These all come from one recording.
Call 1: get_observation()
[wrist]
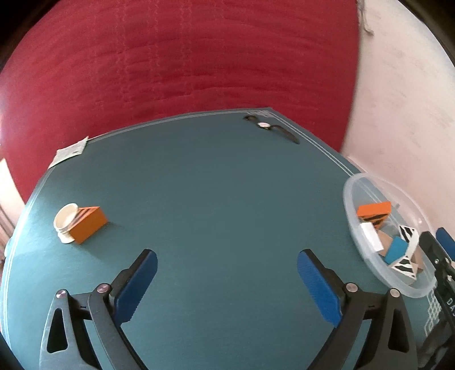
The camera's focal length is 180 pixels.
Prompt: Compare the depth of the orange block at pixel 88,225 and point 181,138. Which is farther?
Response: Point 181,138.

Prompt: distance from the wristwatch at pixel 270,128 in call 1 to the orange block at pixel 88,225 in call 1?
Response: 0.420 meters.

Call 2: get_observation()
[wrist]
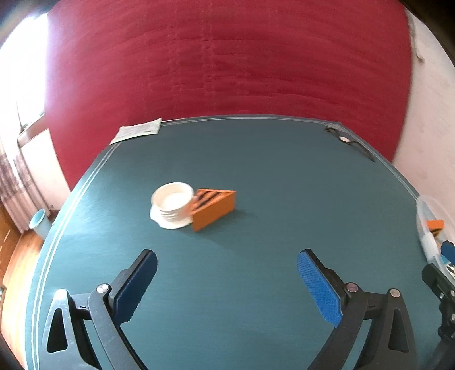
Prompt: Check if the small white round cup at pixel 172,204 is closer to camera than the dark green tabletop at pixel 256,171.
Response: Yes.

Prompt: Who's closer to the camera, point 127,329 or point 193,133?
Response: Point 127,329.

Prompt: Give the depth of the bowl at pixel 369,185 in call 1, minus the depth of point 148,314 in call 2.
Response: 0.112 meters.

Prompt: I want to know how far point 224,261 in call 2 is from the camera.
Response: 0.164 meters.

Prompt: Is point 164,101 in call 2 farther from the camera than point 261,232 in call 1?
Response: Yes.

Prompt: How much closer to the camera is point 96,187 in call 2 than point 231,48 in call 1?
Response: 0.133 meters.

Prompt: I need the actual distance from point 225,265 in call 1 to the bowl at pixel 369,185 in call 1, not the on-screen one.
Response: 0.273 meters.

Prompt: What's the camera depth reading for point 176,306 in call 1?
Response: 0.131 meters.

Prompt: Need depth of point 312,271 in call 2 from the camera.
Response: 0.088 meters.

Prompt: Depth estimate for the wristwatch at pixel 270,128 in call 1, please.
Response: 0.401 meters.

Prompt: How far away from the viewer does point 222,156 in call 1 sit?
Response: 0.304 meters.

